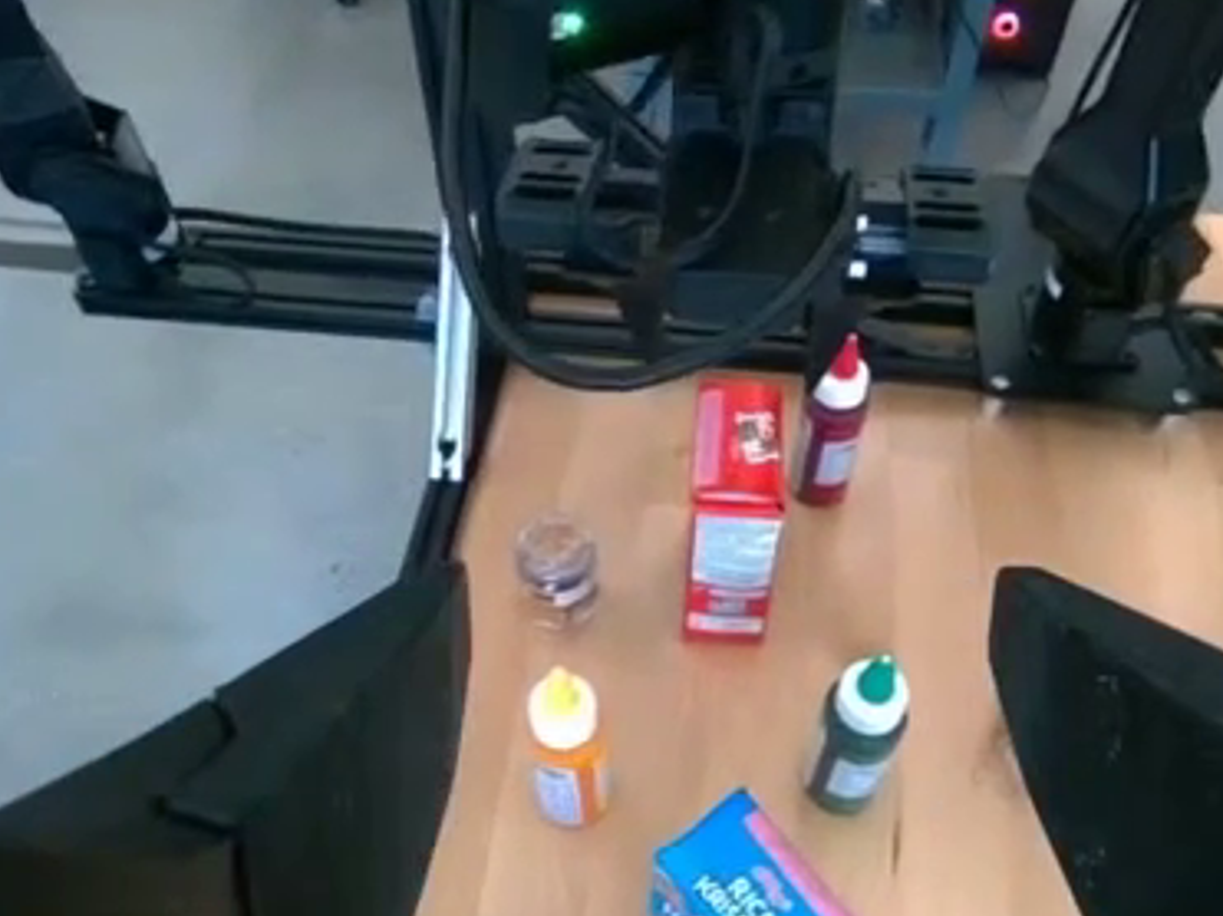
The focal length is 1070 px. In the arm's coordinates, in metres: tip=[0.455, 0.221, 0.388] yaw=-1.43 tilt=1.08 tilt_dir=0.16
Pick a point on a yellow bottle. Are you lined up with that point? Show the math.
Yellow bottle: at (562, 700)
Where the gripper would land if lowered straight down: below the picture
Error right in the picture ~ -0.051 m
Error up in the picture ~ 0.144 m
Picture right, in the arm's axes = (cos(yaw), sin(yaw)) = (cos(-1.43), sin(-1.43)) = (0.140, -0.990)
Picture up, in the arm's axes = (-sin(yaw), cos(yaw)) = (0.990, 0.140)
Move = error right * picture right + error up * picture up = -0.051 * (0.140, -0.990) + 0.144 * (0.990, 0.140) = (0.135, 0.071) m
New position = tip + move = (0.455, 0.221) + (0.135, 0.071) = (0.590, 0.292) m
Distance to move = sqrt(0.135**2 + 0.071**2) = 0.153 m
Lined up (within 0.02 m)? 0.153 >= 0.02, so no
